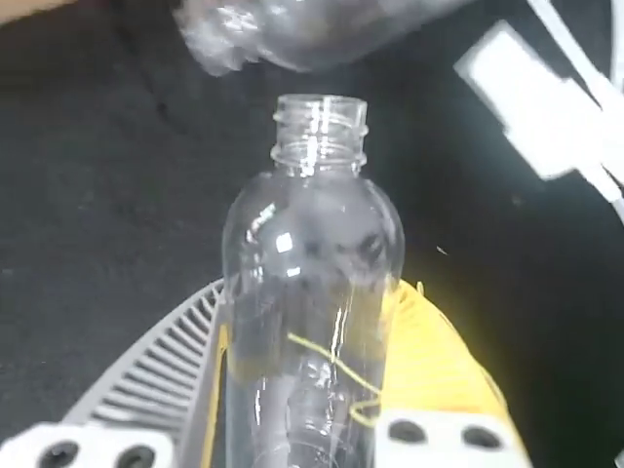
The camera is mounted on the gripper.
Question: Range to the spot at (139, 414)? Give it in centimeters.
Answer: Roughly 8.0 centimeters.

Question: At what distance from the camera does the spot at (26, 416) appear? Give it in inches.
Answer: 6.5 inches.

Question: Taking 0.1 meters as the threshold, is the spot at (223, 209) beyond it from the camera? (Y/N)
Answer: Y

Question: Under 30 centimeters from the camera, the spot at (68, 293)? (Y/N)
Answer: Y

